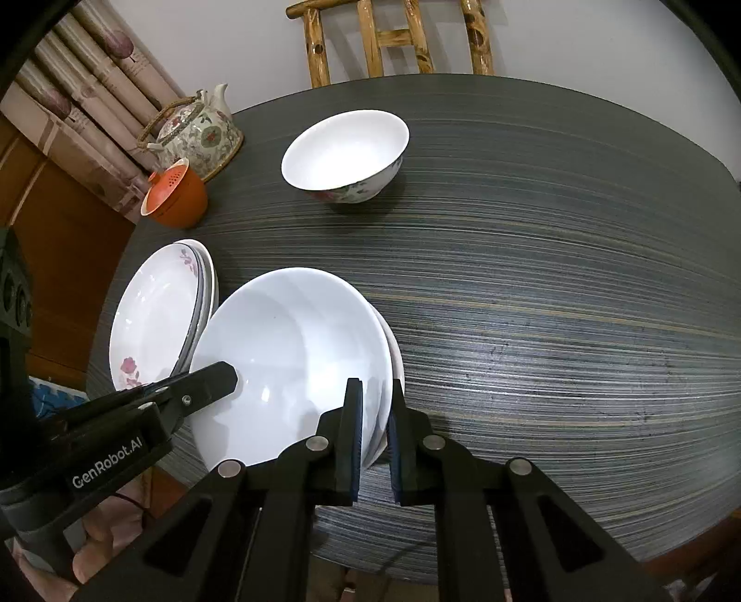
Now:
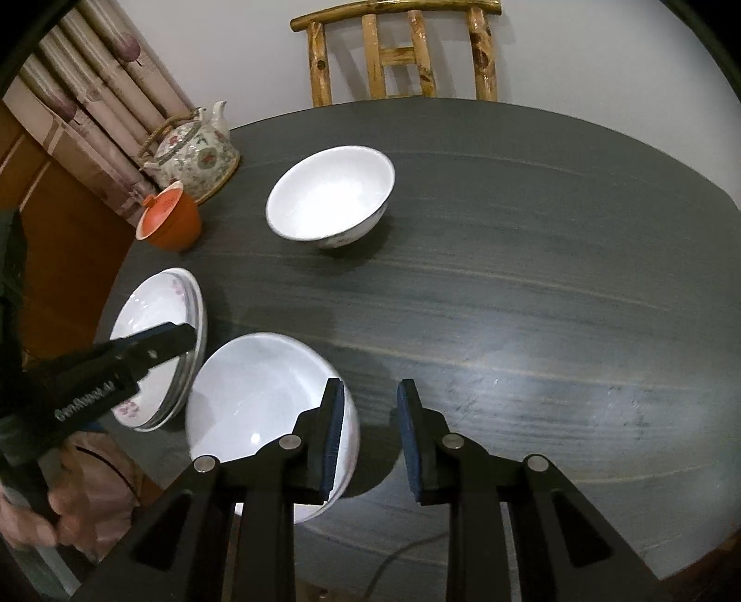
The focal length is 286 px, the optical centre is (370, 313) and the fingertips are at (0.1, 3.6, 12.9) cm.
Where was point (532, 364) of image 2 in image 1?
[559, 305]
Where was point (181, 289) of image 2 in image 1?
[190, 258]
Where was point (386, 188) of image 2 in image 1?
[401, 143]
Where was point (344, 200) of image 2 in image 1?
[360, 155]
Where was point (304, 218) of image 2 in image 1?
[321, 173]
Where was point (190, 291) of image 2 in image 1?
[199, 258]
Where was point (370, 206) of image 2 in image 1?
[387, 158]
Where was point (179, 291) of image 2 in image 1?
[188, 260]
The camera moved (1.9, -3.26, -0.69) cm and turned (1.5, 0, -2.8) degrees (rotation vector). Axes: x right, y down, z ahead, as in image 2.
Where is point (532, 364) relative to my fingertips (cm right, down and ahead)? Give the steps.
Same point in image 1: (559, 305)
Lens distortion: too large to triangulate
Estimated depth ≈ 18.8 cm
Right of the camera ≈ 12.2 cm
Down from the camera ≈ 3.9 cm
From the fingertips = (right, down, depth) − fingertips = (12.2, 3.9, 18.8) − (0.1, 3.6, 12.9) = (12.1, 0.3, 5.9) cm
Between the fingers? no
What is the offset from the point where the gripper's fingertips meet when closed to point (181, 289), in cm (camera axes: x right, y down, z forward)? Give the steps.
Same point in image 1: (190, 258)
Lens distortion: too large to triangulate
Estimated depth ≈ 25.0 cm
Right of the camera ≈ -19.6 cm
Down from the camera ≈ -2.4 cm
From the fingertips = (right, down, depth) − fingertips = (-19.6, -2.4, 25.0) − (0.1, 3.6, 12.9) = (-19.7, -6.0, 12.1) cm
Between the fingers? no
